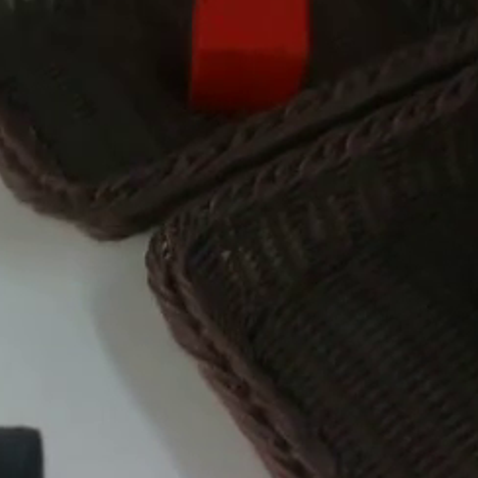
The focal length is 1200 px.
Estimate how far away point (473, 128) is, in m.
0.53
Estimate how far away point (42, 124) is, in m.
0.58
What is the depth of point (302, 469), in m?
0.42
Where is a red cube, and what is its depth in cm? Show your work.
Location: (251, 10)
Edge pixels: (192, 36), (307, 40)
Size in pixels = sqrt((307 - 192)^2 + (40 - 36)^2) = 115 px
Actual size: about 5.1 cm
Distance = focal length * actual size / size in pixels = 1200 * 5.1 / 115 = 53.2 cm
